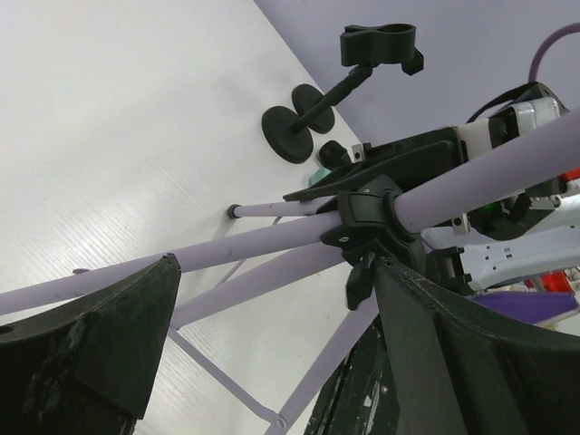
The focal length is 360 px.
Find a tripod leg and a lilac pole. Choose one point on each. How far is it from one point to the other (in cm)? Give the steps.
Tripod leg: pixel (303, 262), depth ≈ 20.7 cm
Lilac pole: pixel (546, 151), depth ≈ 12.7 cm
Offset across the image ≈ 9.9 cm
Depth offset = 20.7 − 12.7 = 8.0 cm
Total distance = √(offset across the image² + depth offset²) = √(9.9² + 8.0²) = 12.7 cm
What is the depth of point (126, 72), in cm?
45.2
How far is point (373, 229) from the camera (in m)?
0.16
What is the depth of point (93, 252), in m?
0.34
